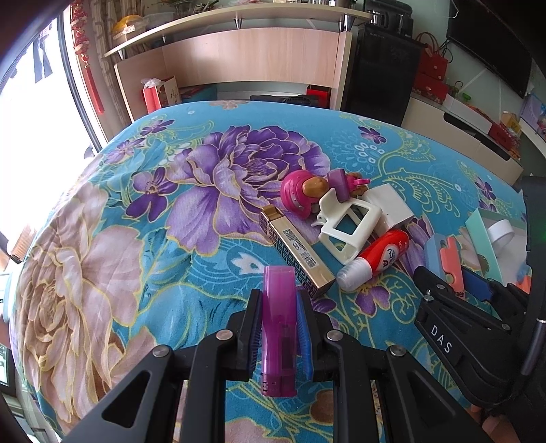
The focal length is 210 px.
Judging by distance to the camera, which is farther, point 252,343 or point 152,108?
point 152,108

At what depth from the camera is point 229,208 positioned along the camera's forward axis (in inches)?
7.53

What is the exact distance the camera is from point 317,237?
0.177m

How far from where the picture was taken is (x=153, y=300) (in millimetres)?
139

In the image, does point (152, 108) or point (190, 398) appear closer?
point (190, 398)

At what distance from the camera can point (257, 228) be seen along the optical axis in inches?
7.14

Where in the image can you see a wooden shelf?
[239,55]

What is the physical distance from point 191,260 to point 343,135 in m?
0.259

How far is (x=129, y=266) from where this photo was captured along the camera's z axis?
154 mm

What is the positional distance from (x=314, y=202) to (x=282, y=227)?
1.43 inches

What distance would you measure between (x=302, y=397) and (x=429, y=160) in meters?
0.351

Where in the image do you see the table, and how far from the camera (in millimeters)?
(102, 239), 166 millimeters

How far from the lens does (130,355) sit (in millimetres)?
113

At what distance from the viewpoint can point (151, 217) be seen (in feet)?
0.609

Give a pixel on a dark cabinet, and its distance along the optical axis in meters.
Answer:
(379,75), 0.757 meters

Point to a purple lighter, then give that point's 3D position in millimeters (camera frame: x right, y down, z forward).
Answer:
[278,327], at (1, 48, 109)

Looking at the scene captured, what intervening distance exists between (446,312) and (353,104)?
124.3cm

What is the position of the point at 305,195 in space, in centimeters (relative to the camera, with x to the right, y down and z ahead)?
(2.3, -3.6, 16.4)

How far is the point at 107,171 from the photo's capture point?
0.717 ft

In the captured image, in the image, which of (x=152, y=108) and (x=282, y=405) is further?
(x=152, y=108)

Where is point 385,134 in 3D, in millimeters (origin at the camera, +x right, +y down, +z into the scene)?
(176, -172, 275)
